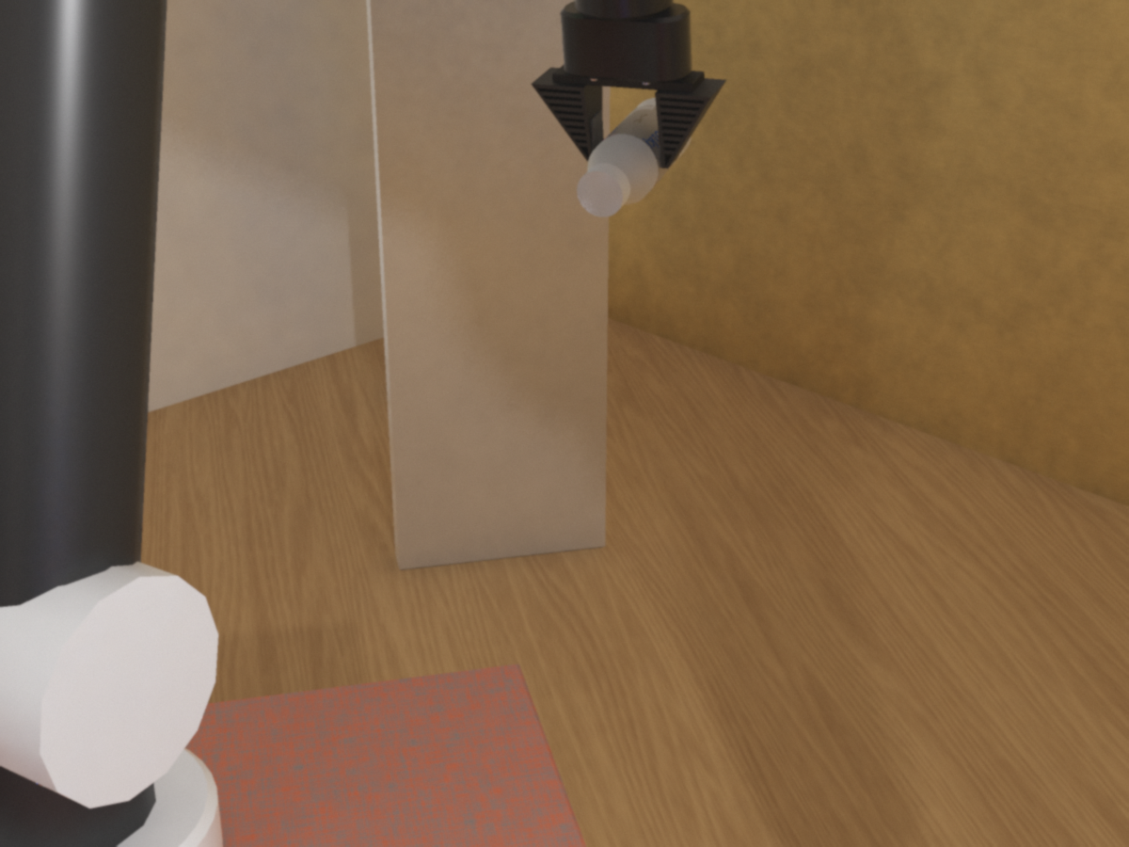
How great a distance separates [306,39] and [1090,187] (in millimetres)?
1450

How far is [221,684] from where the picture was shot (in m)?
2.167

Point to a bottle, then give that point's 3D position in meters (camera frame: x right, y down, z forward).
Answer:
(624, 164), at (0.037, -0.159, 0.969)

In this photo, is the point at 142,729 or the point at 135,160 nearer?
the point at 135,160

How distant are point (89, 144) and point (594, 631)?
176.7cm

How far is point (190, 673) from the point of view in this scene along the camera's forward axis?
66.6 centimetres

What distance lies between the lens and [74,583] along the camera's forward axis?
0.622 meters

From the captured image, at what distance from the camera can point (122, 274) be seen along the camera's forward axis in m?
0.605

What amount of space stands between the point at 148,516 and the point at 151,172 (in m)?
2.088

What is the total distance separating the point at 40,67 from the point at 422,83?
161.4 cm

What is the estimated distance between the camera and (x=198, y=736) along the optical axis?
804 millimetres

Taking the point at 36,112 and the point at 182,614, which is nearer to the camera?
the point at 36,112

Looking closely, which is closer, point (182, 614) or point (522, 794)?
point (182, 614)

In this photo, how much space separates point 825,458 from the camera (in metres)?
2.809

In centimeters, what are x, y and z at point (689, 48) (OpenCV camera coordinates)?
(7.5, -22.6, 95.5)

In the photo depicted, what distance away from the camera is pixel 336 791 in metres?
0.764

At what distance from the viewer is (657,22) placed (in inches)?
36.84

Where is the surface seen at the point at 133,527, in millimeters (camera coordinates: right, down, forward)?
(-175, 42, 642)
